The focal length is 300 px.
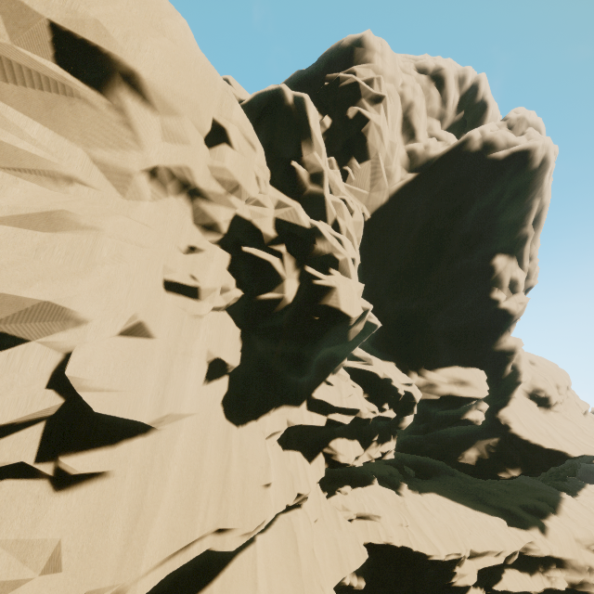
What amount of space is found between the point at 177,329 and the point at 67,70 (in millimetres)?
5657

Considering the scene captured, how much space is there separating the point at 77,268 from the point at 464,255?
2658 centimetres

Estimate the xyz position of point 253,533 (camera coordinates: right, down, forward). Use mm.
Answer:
(-1199, 6561, 8250)

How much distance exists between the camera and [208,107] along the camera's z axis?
8.48 meters

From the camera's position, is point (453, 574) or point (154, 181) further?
point (453, 574)

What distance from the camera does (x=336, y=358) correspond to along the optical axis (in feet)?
50.0

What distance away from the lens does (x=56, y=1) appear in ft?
15.1

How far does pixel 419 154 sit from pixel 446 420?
22.6 m

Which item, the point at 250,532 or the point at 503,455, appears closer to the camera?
the point at 250,532

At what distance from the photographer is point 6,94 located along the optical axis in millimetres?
4625

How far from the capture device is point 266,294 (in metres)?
10.8

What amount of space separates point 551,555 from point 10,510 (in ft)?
107

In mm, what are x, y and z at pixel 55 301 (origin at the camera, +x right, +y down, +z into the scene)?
(-3949, 68, 4852)

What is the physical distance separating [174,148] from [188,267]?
311cm

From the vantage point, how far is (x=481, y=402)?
27000 millimetres

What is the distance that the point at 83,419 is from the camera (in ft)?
19.0

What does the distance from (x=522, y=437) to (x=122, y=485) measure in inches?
1253

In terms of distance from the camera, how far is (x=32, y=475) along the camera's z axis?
523 cm

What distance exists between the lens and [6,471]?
5004mm

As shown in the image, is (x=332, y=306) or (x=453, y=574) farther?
(x=453, y=574)

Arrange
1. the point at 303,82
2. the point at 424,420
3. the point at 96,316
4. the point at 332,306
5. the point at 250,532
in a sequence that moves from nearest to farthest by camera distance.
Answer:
the point at 96,316, the point at 250,532, the point at 332,306, the point at 303,82, the point at 424,420

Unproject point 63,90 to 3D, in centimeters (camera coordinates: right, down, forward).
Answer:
(-405, -359, 516)

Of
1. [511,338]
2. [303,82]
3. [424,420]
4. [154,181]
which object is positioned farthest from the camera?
[511,338]
